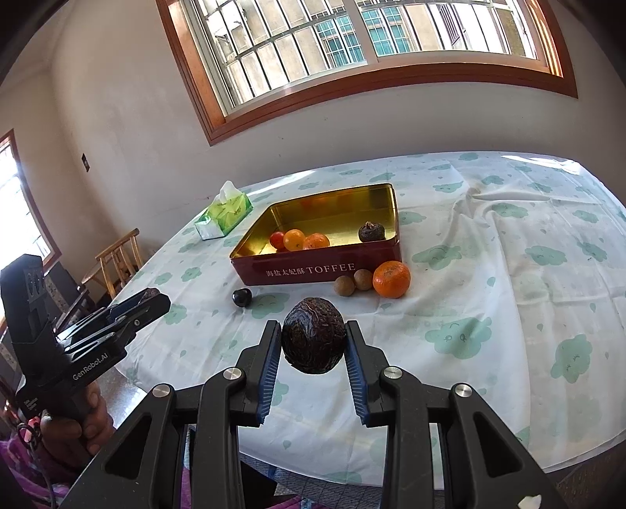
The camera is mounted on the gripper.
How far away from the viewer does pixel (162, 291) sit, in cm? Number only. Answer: 43.9
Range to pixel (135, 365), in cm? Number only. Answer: 28.7
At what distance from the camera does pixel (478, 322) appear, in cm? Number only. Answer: 18.5
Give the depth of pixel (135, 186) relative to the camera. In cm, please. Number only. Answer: 135.0
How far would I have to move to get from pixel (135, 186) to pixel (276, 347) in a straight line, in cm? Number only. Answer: 189.6
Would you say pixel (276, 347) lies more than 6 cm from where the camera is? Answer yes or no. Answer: Yes.
